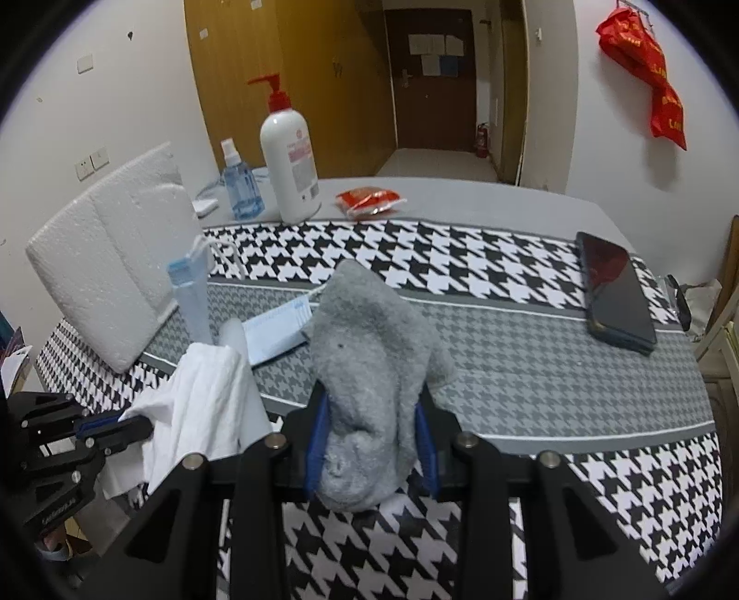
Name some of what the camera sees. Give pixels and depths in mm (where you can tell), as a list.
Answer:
- white pump bottle (290,167): 290 mm
- red packet (369,201): 315 mm
- blue spray bottle (239,183): 353 mm
- grey sock (369,360): 106 mm
- dark phone (614,294)
- loose mask (277,332): 203 mm

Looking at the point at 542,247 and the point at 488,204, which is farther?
the point at 488,204

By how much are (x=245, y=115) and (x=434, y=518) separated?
1.682m

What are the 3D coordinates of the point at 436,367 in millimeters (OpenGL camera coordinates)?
(30, -24, -122)

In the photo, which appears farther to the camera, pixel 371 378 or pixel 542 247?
pixel 542 247

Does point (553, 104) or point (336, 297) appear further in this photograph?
point (553, 104)

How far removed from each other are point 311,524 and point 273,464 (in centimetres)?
8.3

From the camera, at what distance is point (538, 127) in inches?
44.74

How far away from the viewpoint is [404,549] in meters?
0.104

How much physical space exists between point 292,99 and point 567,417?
5.085 feet

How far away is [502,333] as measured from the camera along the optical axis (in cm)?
19.1

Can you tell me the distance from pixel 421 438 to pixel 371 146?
275.7cm

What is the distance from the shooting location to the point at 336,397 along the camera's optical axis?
0.338ft

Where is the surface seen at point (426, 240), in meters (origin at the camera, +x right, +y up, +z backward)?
(0.058, 0.076, -0.284)

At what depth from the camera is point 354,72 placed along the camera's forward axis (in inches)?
65.19

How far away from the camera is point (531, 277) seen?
230mm

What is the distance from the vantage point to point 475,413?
0.501ft

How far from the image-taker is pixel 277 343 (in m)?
0.195
